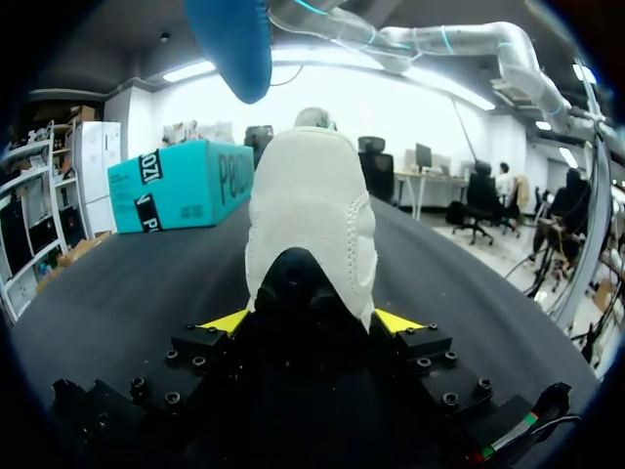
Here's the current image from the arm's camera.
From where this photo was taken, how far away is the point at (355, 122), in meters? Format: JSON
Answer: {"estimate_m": 2.759}
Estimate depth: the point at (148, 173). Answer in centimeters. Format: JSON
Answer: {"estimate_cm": 28.5}
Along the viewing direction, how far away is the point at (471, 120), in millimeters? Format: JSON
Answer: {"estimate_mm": 2761}
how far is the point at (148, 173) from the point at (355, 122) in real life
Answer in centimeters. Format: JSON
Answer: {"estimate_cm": 314.1}
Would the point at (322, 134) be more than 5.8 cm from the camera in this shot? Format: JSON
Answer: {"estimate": true}
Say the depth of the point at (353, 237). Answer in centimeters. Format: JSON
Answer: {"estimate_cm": 8.6}
